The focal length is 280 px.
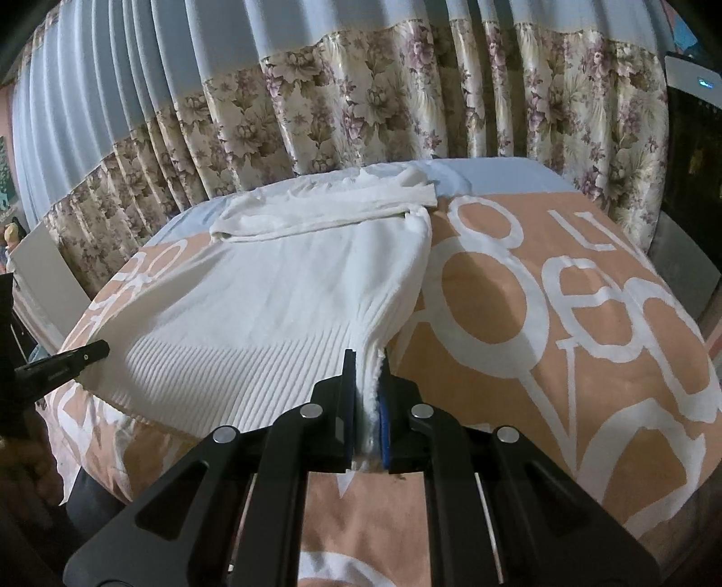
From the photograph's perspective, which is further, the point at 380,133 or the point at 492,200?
the point at 380,133

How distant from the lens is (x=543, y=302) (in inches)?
8.73

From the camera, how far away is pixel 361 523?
0.400 feet

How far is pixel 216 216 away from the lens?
1.992 ft

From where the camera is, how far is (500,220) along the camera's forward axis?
1.134 feet

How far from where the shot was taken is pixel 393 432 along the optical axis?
7.5 centimetres

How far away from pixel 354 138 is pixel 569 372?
773 millimetres

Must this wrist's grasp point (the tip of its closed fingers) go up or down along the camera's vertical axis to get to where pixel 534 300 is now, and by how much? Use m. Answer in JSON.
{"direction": "up", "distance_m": 0.026}

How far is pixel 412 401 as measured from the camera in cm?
8.9

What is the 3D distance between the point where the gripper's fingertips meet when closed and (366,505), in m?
0.094

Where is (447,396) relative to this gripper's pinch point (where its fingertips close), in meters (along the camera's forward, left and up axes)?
(0.051, -0.060, -0.039)

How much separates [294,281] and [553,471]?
0.267 meters

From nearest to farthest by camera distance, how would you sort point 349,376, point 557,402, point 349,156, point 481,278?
point 349,376, point 557,402, point 481,278, point 349,156

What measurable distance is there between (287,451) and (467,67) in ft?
2.774

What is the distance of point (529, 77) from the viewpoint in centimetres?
48.6

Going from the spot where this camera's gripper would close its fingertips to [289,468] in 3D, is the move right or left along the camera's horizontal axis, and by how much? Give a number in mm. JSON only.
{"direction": "left", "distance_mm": 19}

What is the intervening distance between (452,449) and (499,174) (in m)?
0.553

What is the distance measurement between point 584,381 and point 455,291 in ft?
0.488

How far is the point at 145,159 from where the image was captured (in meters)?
0.788

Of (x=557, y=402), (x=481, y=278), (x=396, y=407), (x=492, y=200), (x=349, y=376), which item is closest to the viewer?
(x=396, y=407)

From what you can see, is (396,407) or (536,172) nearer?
(396,407)

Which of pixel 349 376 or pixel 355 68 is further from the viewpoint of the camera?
pixel 355 68

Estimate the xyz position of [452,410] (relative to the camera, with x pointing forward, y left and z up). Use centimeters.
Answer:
(17.0, -6.3, -8.3)

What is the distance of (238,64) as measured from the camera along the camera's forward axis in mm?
630

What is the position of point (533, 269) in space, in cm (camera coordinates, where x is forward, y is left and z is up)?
(25.8, -18.5, 2.1)

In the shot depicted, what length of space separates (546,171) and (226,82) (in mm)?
954

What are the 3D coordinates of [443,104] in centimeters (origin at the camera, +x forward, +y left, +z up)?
(64.0, -23.4, 52.2)
